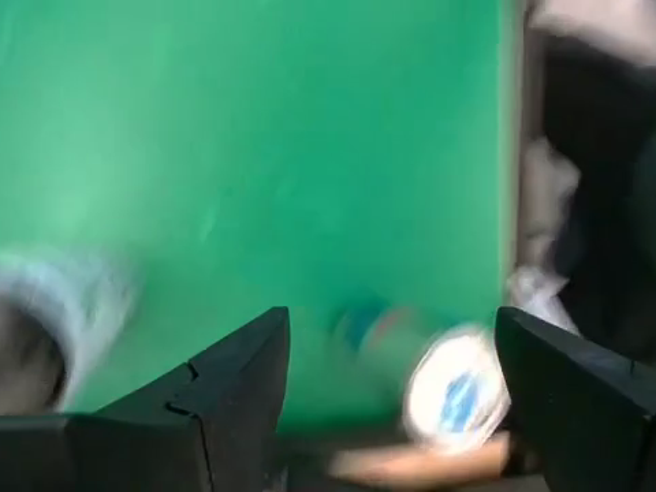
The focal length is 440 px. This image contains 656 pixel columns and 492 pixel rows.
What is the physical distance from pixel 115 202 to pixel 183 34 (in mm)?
125

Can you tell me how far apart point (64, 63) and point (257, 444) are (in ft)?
0.977

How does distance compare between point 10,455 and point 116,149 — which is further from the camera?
point 116,149

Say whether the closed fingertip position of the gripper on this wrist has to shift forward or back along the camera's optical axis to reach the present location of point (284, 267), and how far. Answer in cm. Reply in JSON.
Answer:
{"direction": "forward", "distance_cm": 22.9}

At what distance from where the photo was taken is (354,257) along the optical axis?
357mm

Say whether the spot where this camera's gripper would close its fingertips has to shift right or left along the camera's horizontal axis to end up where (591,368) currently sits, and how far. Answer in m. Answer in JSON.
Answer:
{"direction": "right", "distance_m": 0.027}

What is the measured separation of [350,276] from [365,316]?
35mm

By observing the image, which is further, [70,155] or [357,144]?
[357,144]

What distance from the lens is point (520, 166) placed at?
416mm

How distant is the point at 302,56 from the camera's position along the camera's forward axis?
0.342 metres

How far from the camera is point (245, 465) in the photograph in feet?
0.252

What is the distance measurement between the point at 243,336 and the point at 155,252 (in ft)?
0.790

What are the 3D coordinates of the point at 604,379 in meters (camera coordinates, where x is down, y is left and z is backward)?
(0.021, -0.043, -0.066)

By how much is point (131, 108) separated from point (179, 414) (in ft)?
0.950

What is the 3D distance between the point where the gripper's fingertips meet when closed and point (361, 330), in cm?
23.9

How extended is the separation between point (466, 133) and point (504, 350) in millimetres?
332

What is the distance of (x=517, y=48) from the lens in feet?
1.365

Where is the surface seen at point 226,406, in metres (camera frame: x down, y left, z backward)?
(0.025, 0.016, -0.068)

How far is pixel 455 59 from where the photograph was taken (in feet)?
1.283

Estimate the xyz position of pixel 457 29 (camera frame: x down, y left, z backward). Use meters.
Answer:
(-0.194, -0.116, -0.391)

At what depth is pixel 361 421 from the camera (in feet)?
1.170

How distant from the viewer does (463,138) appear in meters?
0.393

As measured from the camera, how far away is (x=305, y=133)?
0.343 m

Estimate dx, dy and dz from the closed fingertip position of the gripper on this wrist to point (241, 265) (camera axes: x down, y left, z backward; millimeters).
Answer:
(-6, 79, -217)

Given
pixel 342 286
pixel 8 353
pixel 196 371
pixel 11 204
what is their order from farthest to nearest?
pixel 342 286 → pixel 11 204 → pixel 8 353 → pixel 196 371

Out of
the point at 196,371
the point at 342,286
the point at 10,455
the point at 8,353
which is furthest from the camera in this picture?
the point at 342,286
